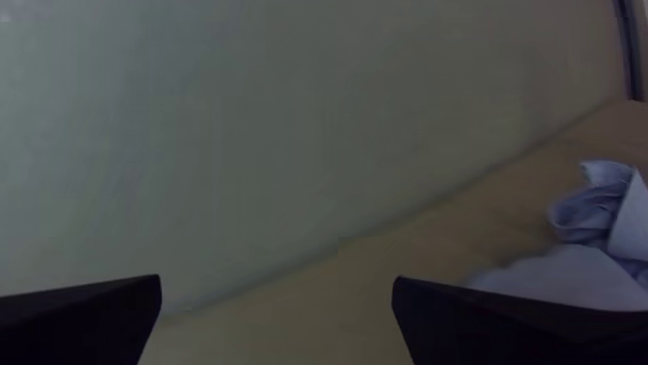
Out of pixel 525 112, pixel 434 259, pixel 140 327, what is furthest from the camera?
pixel 525 112

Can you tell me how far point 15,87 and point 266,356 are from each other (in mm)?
447

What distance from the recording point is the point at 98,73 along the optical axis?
40.8 cm

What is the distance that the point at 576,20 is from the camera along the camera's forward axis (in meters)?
0.678

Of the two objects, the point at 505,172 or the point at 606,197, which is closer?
the point at 606,197

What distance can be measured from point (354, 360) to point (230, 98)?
0.337 meters

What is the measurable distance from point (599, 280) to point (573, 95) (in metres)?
0.536

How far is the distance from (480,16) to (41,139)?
26.71 inches

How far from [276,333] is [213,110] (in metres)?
0.281

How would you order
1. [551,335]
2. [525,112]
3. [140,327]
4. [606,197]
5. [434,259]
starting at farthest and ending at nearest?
[525,112], [434,259], [606,197], [140,327], [551,335]

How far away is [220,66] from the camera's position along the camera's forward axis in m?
0.462

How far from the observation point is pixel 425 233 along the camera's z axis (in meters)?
0.541

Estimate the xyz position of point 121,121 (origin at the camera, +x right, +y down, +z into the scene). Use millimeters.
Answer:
(-244, -75, 432)

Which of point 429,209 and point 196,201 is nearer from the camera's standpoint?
point 196,201

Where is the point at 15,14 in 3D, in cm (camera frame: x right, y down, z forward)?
(-37.5, -21.4, 34.5)

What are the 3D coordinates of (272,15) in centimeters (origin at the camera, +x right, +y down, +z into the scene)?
(-6.1, -21.3, 47.0)

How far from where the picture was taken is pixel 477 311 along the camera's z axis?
0.228 feet

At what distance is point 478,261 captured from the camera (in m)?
0.450

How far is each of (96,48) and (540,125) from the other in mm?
750

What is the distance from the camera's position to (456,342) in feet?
0.247

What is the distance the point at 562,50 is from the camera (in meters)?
0.675

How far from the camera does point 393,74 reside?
1.801ft

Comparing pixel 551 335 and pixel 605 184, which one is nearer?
pixel 551 335
